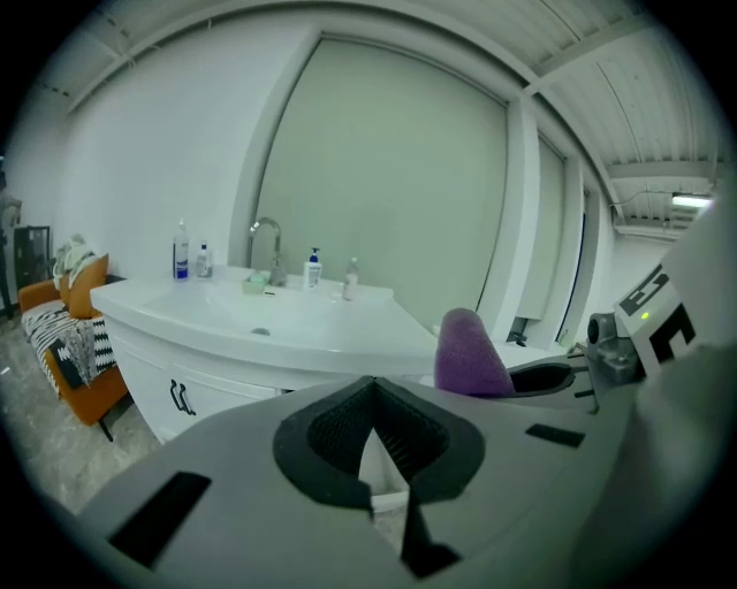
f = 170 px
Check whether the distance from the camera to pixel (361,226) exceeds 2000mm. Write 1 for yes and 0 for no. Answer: 0
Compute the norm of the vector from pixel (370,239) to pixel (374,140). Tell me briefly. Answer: About 566mm.
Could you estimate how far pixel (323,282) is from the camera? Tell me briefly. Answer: Somewhere near 733mm.
